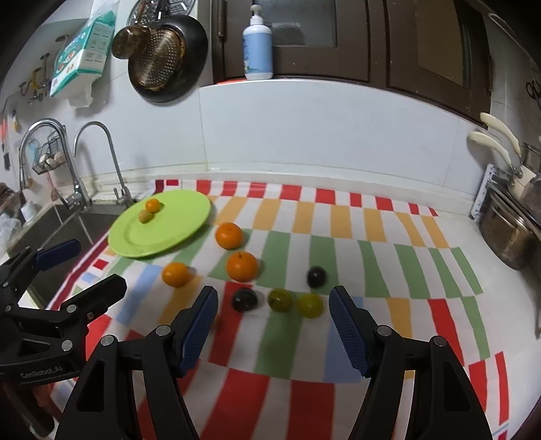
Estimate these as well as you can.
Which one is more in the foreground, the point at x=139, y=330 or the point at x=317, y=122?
the point at x=139, y=330
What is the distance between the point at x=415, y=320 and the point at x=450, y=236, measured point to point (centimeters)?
25 cm
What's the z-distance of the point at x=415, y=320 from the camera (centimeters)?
20 cm
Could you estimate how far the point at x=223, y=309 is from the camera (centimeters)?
23 cm
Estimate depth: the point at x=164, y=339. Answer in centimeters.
7 cm
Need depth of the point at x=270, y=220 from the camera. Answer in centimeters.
37 cm
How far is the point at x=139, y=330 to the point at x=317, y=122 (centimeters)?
46 cm
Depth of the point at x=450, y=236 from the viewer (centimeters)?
32 cm
